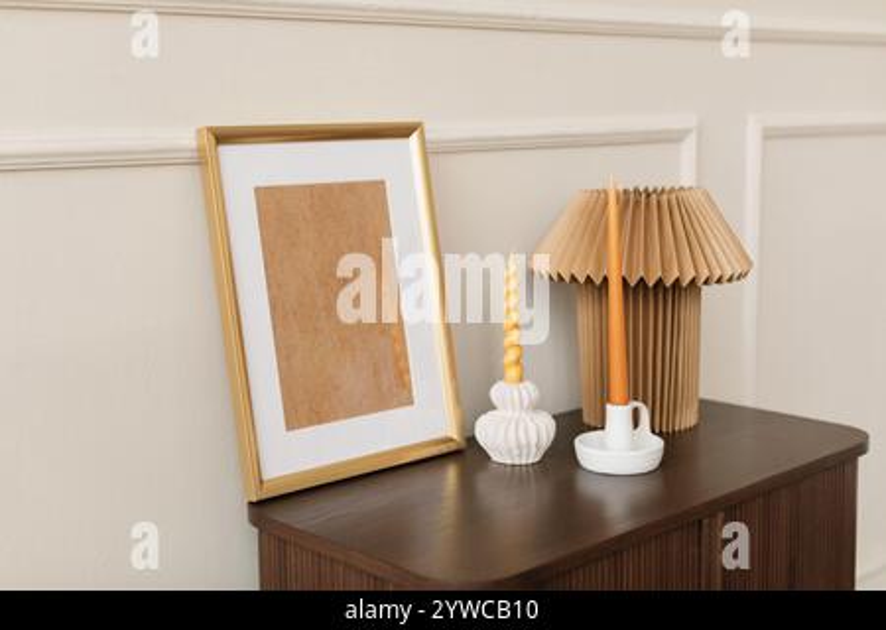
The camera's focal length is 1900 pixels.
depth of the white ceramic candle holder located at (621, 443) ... 2.217 m
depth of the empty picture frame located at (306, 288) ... 2.175 m
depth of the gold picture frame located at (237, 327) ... 2.108 m
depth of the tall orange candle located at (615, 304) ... 2.216 m
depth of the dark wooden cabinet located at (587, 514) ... 2.061 m
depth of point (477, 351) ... 2.428 m
